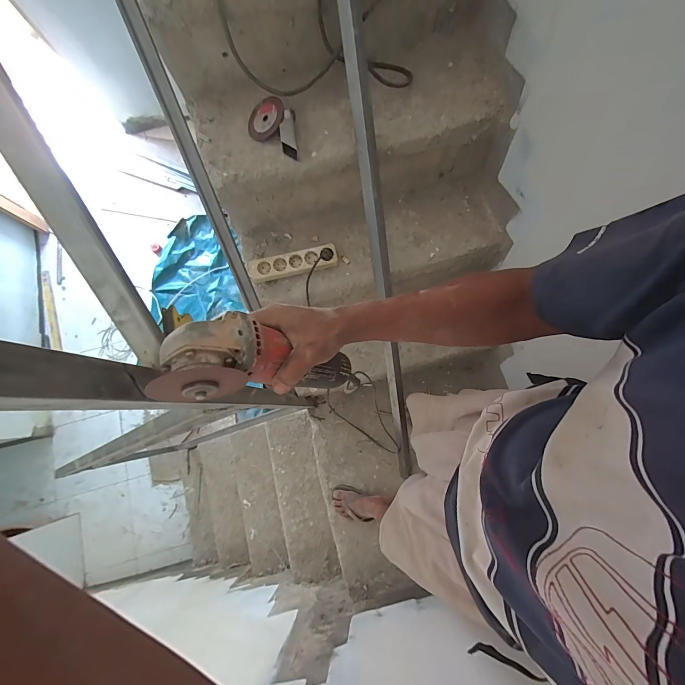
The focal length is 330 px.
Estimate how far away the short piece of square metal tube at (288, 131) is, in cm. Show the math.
Endpoints: (286, 108), (290, 158)
Actual size ≈ 11.5 cm
Apparent size = sqrt((290 - 286)^2 + (158 - 108)^2) = 50 px
Depth = focal length * actual size / apparent size = 330 * 11.5 / 50 = 75.9 cm
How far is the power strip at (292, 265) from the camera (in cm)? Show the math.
Endpoints: (248, 273), (337, 254)
Actual size ≈ 25.7 cm
Apparent size = sqrt((337 - 248)^2 + (273 - 254)^2) = 91 px
Depth = focal length * actual size / apparent size = 330 * 25.7 / 91 = 93.2 cm
